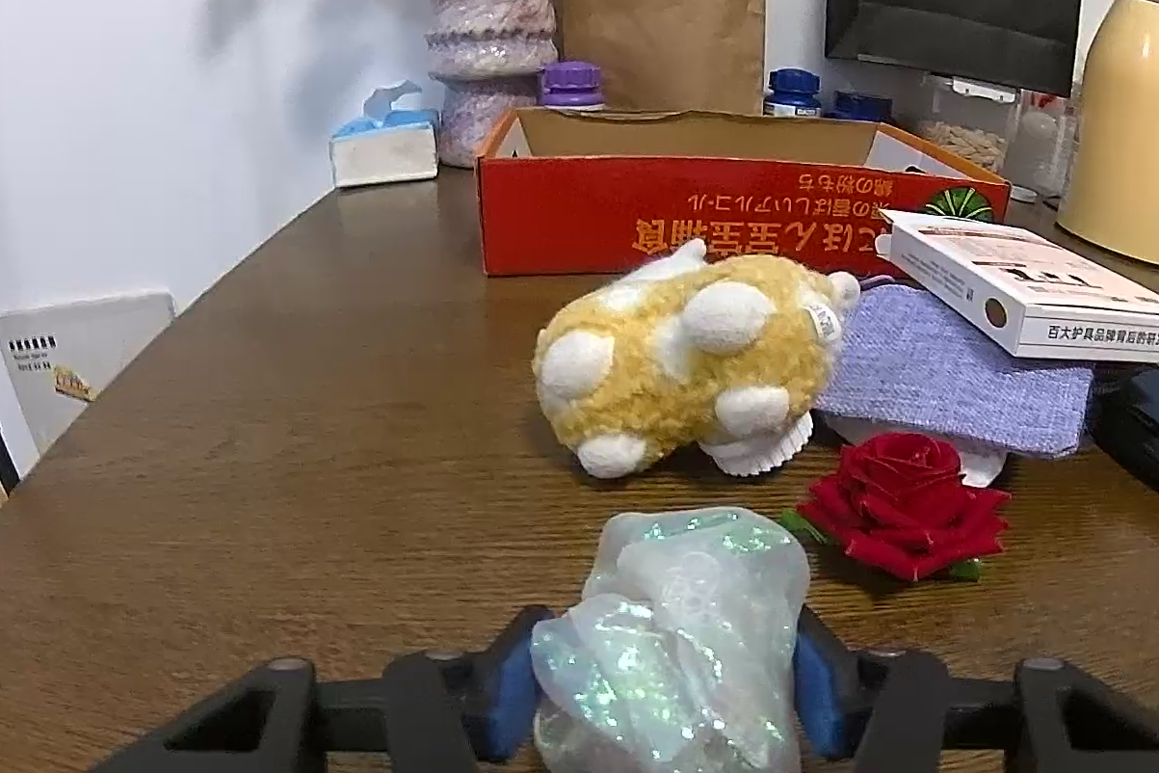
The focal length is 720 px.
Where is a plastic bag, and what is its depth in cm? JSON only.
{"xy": [664, 711], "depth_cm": 11.0}
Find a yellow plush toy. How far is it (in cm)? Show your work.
Pixel: (685, 351)
Edges: (539, 335), (817, 395)
Apparent span = √((817 - 539)² + (395 - 335)²) = 284 px
Real span ≈ 8.6 cm
Depth = focal length · real span / apparent span = 720 · 8.6 / 284 = 21.8 cm
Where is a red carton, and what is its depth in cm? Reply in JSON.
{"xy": [578, 194], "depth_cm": 37.2}
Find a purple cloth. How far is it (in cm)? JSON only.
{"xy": [915, 363], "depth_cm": 25.2}
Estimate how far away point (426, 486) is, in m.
0.236
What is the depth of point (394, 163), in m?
0.601
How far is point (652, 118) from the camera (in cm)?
55.7
